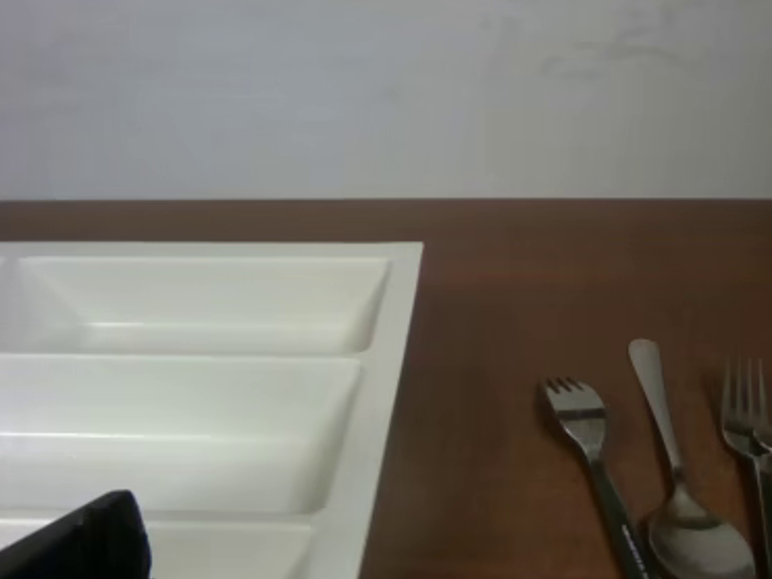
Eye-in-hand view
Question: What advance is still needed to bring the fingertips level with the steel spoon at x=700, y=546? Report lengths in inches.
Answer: Around 5.3 inches forward.

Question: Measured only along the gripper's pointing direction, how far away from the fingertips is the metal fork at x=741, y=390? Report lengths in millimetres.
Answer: About 255 millimetres along the axis.

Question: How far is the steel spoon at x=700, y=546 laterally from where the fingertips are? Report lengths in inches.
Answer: Roughly 3.7 inches to the right.

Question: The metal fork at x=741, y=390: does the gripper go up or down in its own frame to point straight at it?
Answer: To aim directly at the metal fork at x=741, y=390, the end effector must shift, in its own frame, down.

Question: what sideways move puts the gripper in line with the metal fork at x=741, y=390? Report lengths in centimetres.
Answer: 15.4 centimetres to the right to line up with the metal fork at x=741, y=390.

